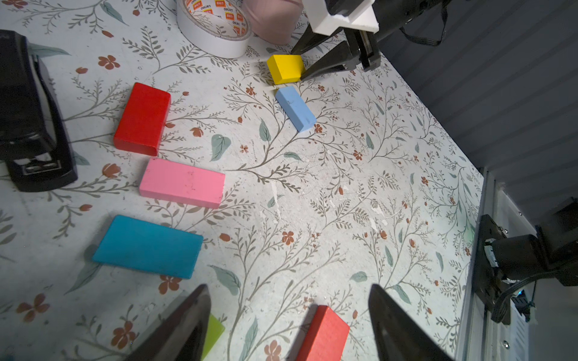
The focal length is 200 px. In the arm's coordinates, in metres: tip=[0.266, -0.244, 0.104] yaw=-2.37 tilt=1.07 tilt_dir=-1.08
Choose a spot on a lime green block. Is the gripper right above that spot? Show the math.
Lime green block: pixel (215, 328)
Going straight down, the gripper lands at: (240, 300)
Offset right in the image ≈ -0.018 m
Offset up in the image ≈ -0.016 m
Image right, in the arm's axes = (cos(yaw), sin(yaw)) = (cos(-2.37), sin(-2.37)) = (-0.717, -0.697)
Image up, in the arm's axes = (-sin(yaw), cos(yaw)) = (0.697, -0.717)
Move = offset right × image right + offset up × image up = -0.018 × (-0.717, -0.697) + (-0.016) × (0.697, -0.717) = (0.002, 0.024) m
Target = tip + move = (0.266, -0.244) + (0.002, 0.024) = (0.268, -0.220) m
Length of the move = √(0.002² + 0.024²) = 0.024 m
Lined up (within 0.02 m)? 0.024 ≥ 0.02, so no
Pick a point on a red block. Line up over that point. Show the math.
Red block: pixel (141, 127)
Going straight down, the gripper lands at: (240, 300)
Offset right in the image ≈ -0.103 m
Offset up in the image ≈ 0.120 m
Image right, in the arm's axes = (cos(yaw), sin(yaw)) = (cos(-2.37), sin(-2.37)) = (-0.717, -0.697)
Image up, in the arm's axes = (-sin(yaw), cos(yaw)) = (0.697, -0.717)
Move = offset right × image right + offset up × image up = -0.103 × (-0.717, -0.697) + 0.120 × (0.697, -0.717) = (0.157, -0.014) m
Target = tip + move = (0.266, -0.244) + (0.157, -0.014) = (0.423, -0.258) m
Length of the move = √(0.157² + (-0.014)²) = 0.158 m
Lined up already (within 0.02 m)? 0.158 ≥ 0.02, so no
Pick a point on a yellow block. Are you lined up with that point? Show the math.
Yellow block: pixel (286, 65)
Going straight down, the gripper lands at: (240, 300)
Offset right in the image ≈ 0.022 m
Offset up in the image ≈ 0.256 m
Image right, in the arm's axes = (cos(yaw), sin(yaw)) = (cos(-2.37), sin(-2.37)) = (-0.717, -0.697)
Image up, in the arm's axes = (-sin(yaw), cos(yaw)) = (0.697, -0.717)
Move = offset right × image right + offset up × image up = 0.022 × (-0.717, -0.697) + 0.256 × (0.697, -0.717) = (0.163, -0.199) m
Target = tip + move = (0.266, -0.244) + (0.163, -0.199) = (0.429, -0.443) m
Length of the move = √(0.163² + (-0.199)²) = 0.257 m
Lined up (within 0.02 m)? 0.257 ≥ 0.02, so no
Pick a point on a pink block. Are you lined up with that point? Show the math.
Pink block: pixel (173, 182)
Going straight down, the gripper lands at: (240, 300)
Offset right in the image ≈ -0.068 m
Offset up in the image ≈ 0.079 m
Image right, in the arm's axes = (cos(yaw), sin(yaw)) = (cos(-2.37), sin(-2.37)) = (-0.717, -0.697)
Image up, in the arm's axes = (-sin(yaw), cos(yaw)) = (0.697, -0.717)
Move = offset right × image right + offset up × image up = -0.068 × (-0.717, -0.697) + 0.079 × (0.697, -0.717) = (0.104, -0.009) m
Target = tip + move = (0.266, -0.244) + (0.104, -0.009) = (0.370, -0.253) m
Length of the move = √(0.104² + (-0.009)²) = 0.104 m
Lined up (within 0.02 m)? 0.104 ≥ 0.02, so no
